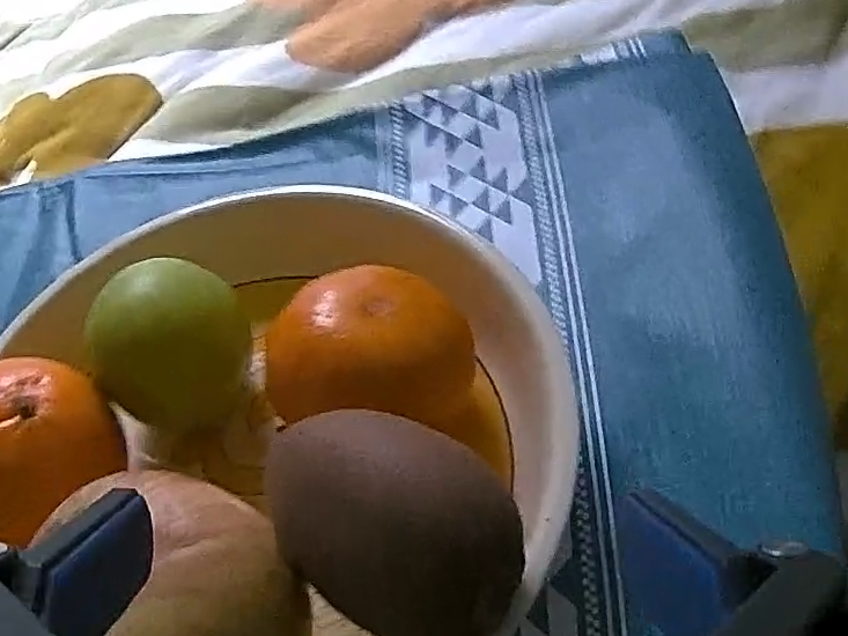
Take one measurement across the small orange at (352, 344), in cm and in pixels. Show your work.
Actual span ~ 6.0 cm
Endpoints: (264, 341), (474, 350)
Span in the image = sqrt((474 - 264)**2 + (350 - 341)**2) = 210 px
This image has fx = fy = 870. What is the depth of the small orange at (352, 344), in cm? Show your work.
Distance from the camera = focal length * actual span / span in the image = 870 * 6.0 / 210 = 24.9 cm
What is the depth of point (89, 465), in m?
0.23
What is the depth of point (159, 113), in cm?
75.7
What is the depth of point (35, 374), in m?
0.24
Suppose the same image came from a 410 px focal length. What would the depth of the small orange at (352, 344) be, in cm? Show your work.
Distance from the camera = focal length * actual span / span in the image = 410 * 6.0 / 210 = 11.7 cm
